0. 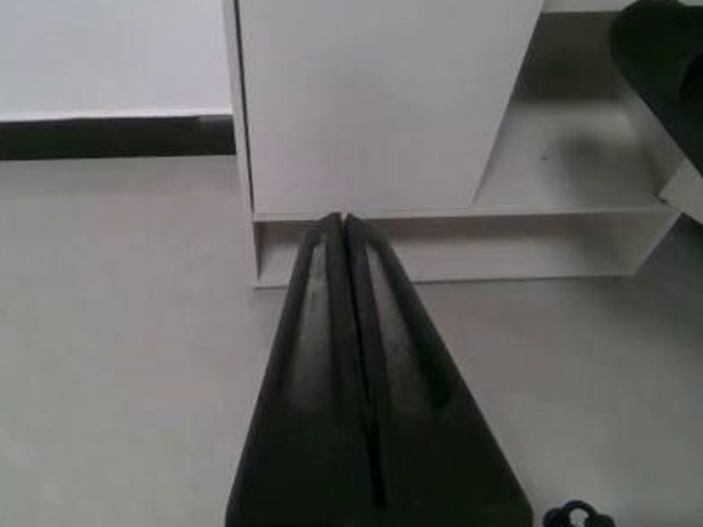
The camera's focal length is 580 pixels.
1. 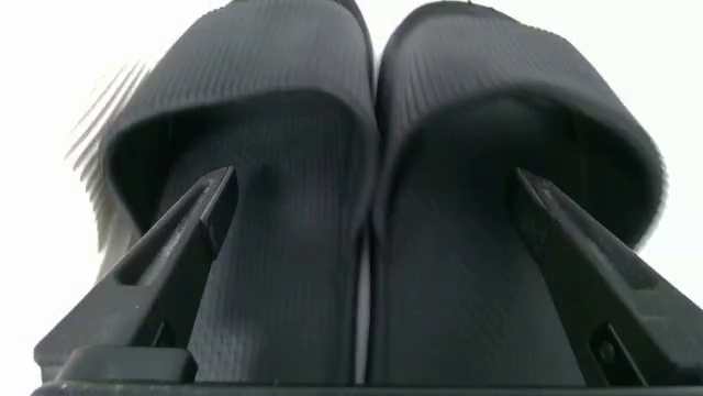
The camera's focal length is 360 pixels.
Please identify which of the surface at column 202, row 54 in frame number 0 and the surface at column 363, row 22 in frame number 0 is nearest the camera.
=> The surface at column 363, row 22 in frame number 0.
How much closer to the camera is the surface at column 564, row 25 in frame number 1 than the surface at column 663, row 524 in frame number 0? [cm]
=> 39.1 cm.
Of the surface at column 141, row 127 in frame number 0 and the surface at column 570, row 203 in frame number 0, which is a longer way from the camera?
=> The surface at column 141, row 127 in frame number 0.
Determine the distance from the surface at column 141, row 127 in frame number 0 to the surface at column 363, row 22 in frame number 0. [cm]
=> 39.3 cm.
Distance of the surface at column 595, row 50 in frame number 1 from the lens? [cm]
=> 15.5 cm.
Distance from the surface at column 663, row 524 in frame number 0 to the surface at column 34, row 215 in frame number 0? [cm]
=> 72.4 cm.
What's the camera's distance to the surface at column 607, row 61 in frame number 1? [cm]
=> 16.2 cm.
